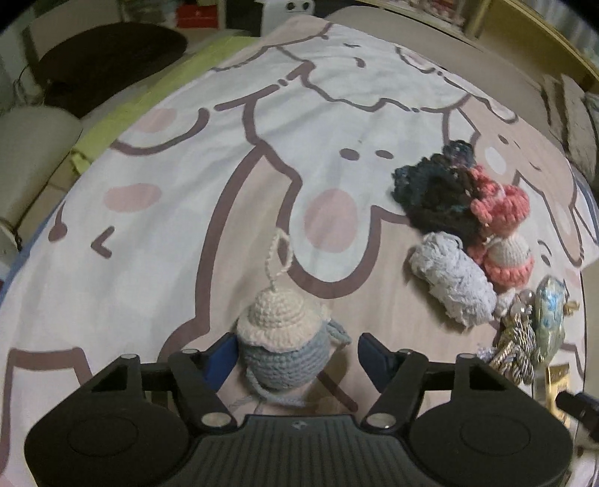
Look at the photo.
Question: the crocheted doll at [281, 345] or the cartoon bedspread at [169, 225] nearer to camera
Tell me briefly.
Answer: The crocheted doll is closer.

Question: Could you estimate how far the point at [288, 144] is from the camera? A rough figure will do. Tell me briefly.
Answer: I'd estimate 24 centimetres.

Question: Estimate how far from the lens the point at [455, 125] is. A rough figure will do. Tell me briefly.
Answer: Maybe 33 centimetres.

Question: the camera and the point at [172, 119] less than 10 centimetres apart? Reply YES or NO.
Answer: NO

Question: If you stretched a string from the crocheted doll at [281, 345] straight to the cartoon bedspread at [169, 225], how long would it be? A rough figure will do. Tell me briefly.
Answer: My estimate is 12 centimetres.

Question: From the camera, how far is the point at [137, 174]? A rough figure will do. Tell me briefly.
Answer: About 19 centimetres from the camera.

